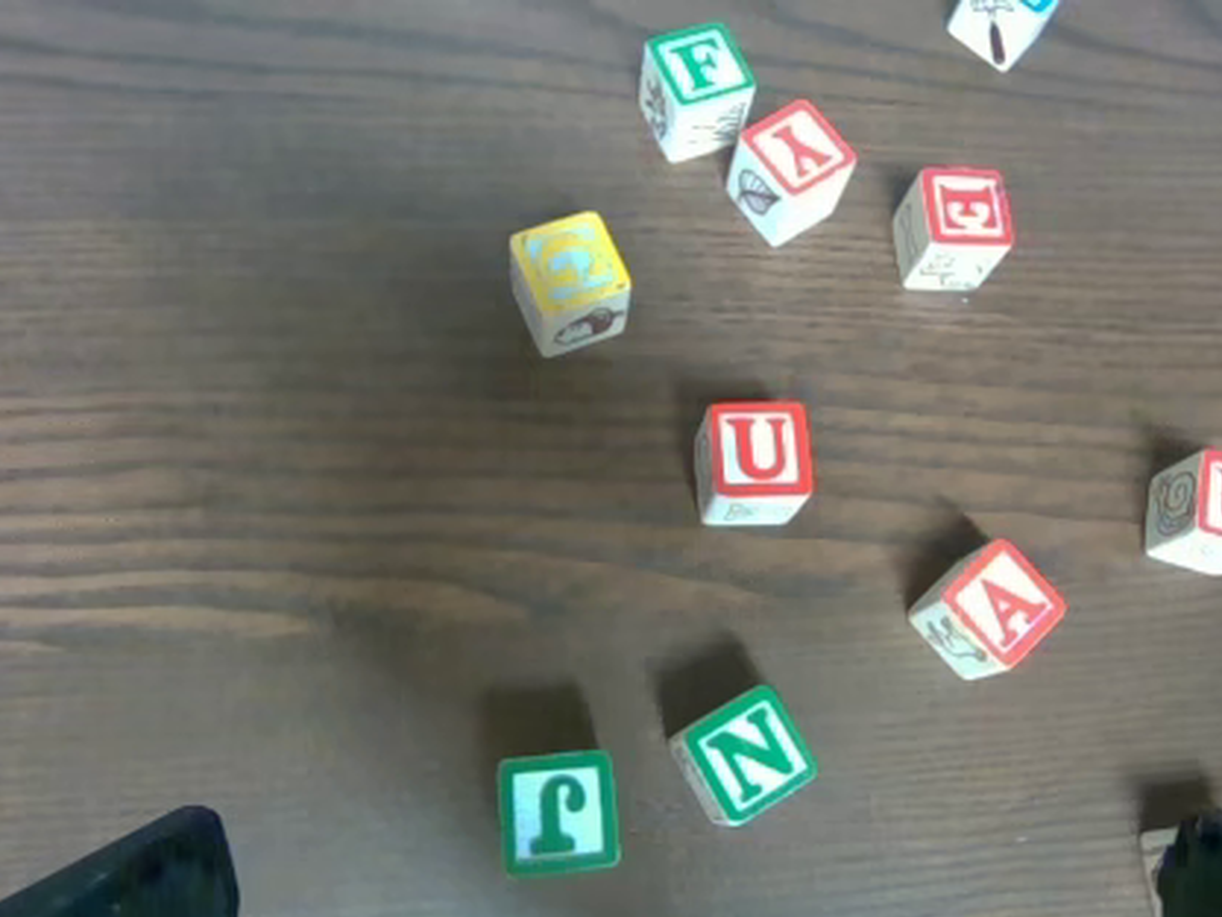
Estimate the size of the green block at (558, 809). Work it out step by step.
True span ≈ 2.9 cm
Edge pixels: (553, 757), (564, 871)
Apparent span = sqrt((564 - 553)^2 + (871 - 757)^2) = 115 px
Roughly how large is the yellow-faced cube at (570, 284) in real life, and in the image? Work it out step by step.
True span ≈ 3.9 cm
Edge pixels: (550, 222), (590, 342)
Apparent span = sqrt((590 - 550)^2 + (342 - 222)^2) = 126 px
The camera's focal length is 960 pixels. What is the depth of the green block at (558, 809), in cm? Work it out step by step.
Distance from the camera = focal length * true span / apparent span = 960 * 2.9 / 115 = 24.2 cm
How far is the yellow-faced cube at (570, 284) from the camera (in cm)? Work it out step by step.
Distance from the camera = focal length * true span / apparent span = 960 * 3.9 / 126 = 29.7 cm
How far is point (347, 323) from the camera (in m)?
0.313
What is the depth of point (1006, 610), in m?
0.284
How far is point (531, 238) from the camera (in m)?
0.297
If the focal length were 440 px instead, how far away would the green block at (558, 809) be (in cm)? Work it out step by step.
Distance from the camera = focal length * true span / apparent span = 440 * 2.9 / 115 = 11.1 cm
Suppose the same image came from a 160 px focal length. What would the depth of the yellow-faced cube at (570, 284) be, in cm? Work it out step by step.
Distance from the camera = focal length * true span / apparent span = 160 * 3.9 / 126 = 5.0 cm
